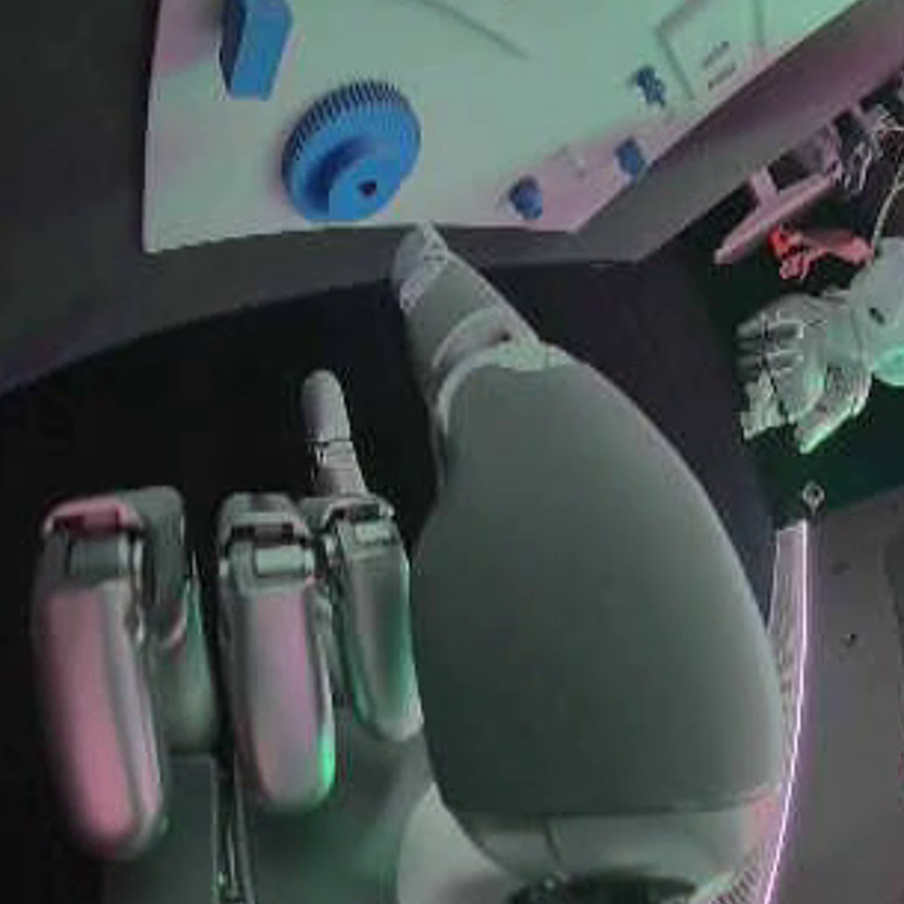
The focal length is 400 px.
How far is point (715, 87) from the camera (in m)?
0.201
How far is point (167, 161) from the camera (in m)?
0.108
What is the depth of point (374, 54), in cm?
11.5
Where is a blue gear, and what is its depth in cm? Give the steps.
Position in the image: (351, 152)
Edge pixels: (297, 208), (404, 101)
Apparent span = √((404 - 297)² + (208 - 101)²) = 151 px
True span ≈ 5.5 cm
Distance = focal length · true span / apparent span = 400 · 5.5 / 151 = 14.6 cm
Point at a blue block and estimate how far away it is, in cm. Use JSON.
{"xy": [253, 28], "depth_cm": 6.7}
